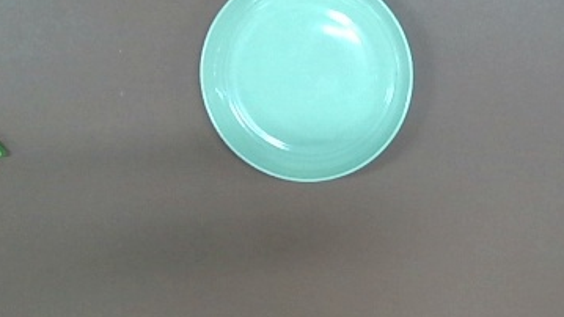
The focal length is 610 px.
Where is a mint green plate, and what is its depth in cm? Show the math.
Position in the image: (307, 74)
Edge pixels: (232, 150), (382, 0)
Span in pixels = √((382 - 232)² + (150 - 0)²) = 212 px
True span ≈ 19.9 cm
Distance = focal length · true span / span in pixels = 610 · 19.9 / 212 = 57.3 cm
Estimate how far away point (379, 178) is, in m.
0.605
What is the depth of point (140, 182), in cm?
61.2
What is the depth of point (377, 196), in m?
0.608
